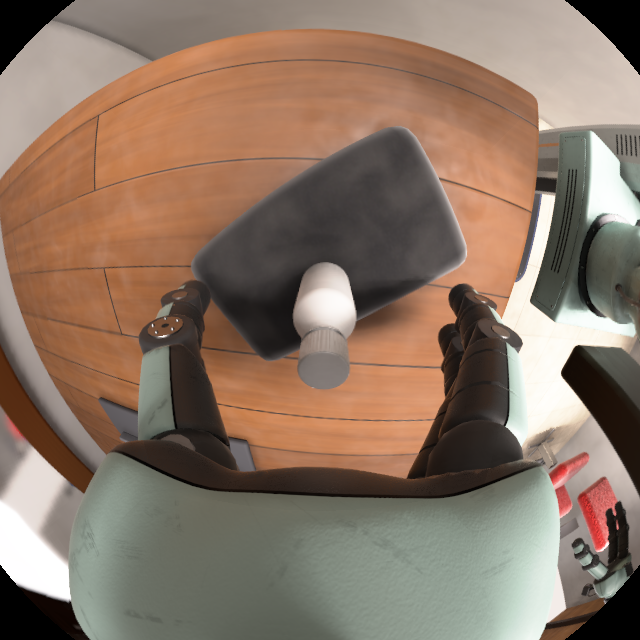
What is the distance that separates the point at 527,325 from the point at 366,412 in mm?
1548

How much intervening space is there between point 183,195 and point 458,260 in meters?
0.25

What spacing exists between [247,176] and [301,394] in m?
0.25

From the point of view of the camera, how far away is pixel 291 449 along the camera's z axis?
0.36m

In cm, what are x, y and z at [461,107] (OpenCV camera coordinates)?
(12.6, -18.9, 13.0)

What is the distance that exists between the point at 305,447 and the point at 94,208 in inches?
17.91

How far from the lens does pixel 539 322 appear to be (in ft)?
3.78

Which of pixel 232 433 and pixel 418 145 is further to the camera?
pixel 232 433

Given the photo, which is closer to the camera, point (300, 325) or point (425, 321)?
point (300, 325)

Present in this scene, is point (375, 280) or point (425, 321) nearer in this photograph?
point (375, 280)

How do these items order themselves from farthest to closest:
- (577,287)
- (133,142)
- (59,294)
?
(59,294) > (577,287) > (133,142)

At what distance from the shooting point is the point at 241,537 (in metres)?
0.02

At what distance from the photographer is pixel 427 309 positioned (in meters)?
0.23

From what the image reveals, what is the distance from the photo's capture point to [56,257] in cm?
20.8

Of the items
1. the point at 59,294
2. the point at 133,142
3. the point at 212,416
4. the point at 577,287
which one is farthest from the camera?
the point at 59,294

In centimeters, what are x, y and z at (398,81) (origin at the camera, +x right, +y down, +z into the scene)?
(6.6, -20.1, 12.6)

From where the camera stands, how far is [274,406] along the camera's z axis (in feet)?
1.00

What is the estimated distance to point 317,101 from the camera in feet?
0.47

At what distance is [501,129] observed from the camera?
5.20 inches

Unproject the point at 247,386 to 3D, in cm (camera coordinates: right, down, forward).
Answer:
(-9.2, 8.4, 29.0)

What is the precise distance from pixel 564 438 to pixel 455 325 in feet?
14.68

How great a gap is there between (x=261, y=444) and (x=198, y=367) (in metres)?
0.34

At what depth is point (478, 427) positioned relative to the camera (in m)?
0.04
